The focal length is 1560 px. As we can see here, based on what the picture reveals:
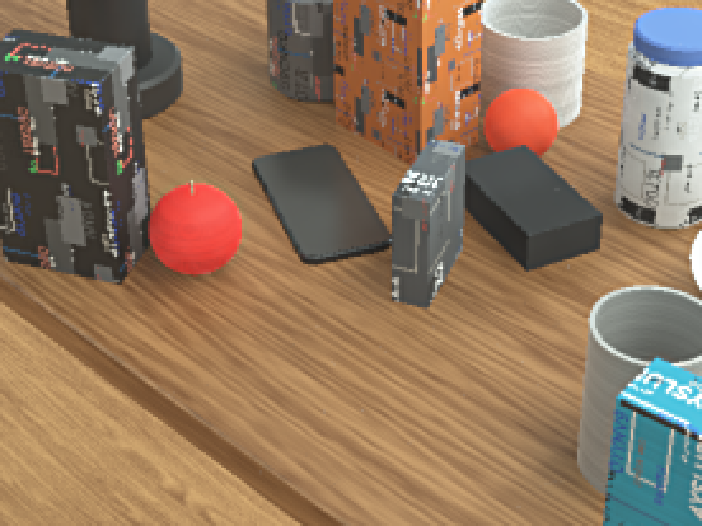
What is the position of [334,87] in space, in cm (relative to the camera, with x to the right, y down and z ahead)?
(-1.4, -14.5, 128.9)

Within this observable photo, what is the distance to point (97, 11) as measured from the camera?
123.8 cm

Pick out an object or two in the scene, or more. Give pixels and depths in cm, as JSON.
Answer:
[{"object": "mug", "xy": [532, 57], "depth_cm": 122.0}]

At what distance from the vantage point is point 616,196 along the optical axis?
116.1 cm

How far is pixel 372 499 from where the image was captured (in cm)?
93.0

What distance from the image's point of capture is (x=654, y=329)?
93.6cm

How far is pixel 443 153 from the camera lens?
1069 mm

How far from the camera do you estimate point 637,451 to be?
74.4 centimetres

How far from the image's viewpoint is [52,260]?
1.11 metres

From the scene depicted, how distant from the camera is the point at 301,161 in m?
1.21

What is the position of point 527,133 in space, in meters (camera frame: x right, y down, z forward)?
(0.134, -0.099, 1.188)
